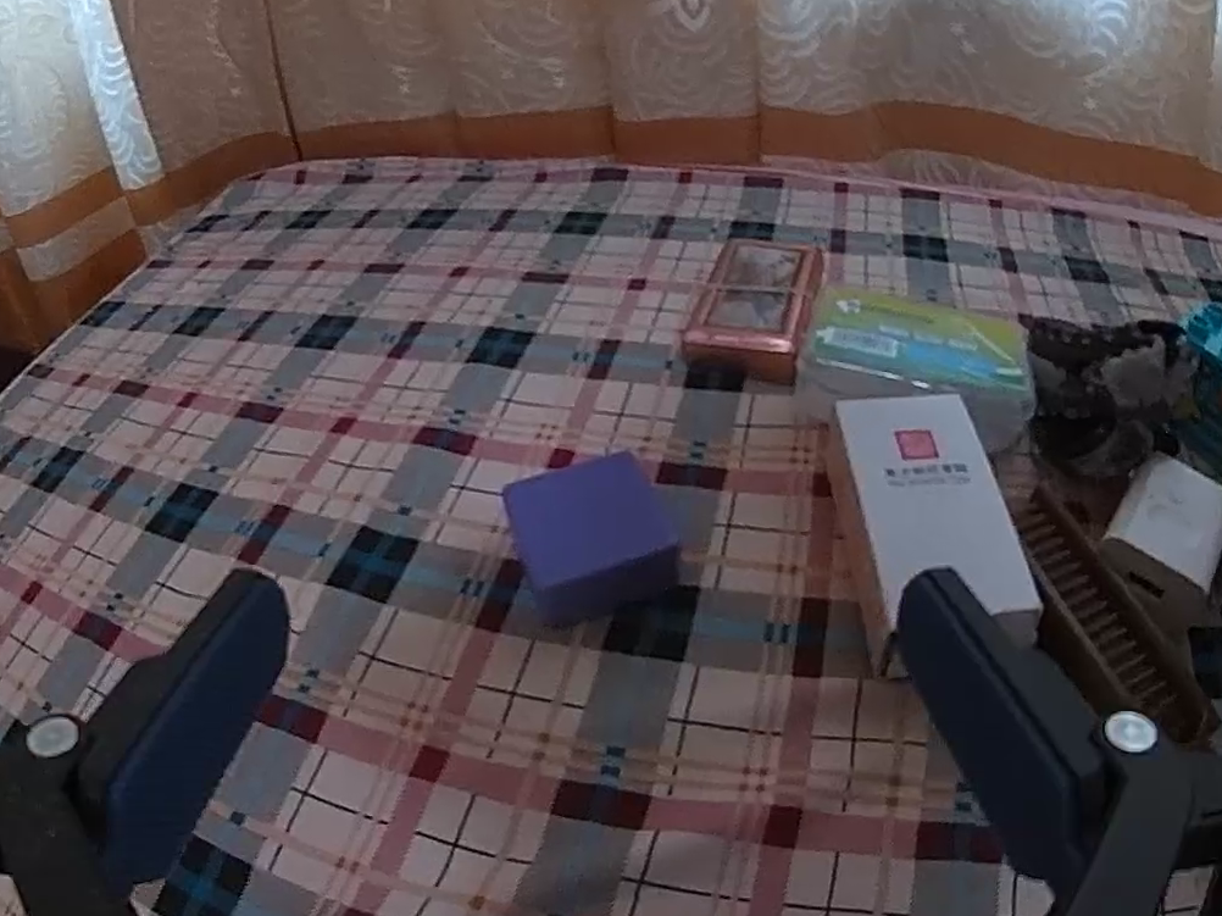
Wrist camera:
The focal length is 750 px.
Operator: How wide is the purple box at x=596, y=534, so I know how far to open the claw? Give it in cm.
Robot: ~4.0 centimeters
Operator: Check which of the plaid bedspread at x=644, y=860 and the purple box at x=596, y=534 is farther from the camera.
Robot: the purple box
Operator: depth from camera for the tall white box at x=915, y=486
Give it in cm.
Robot: ~17.8 centimeters
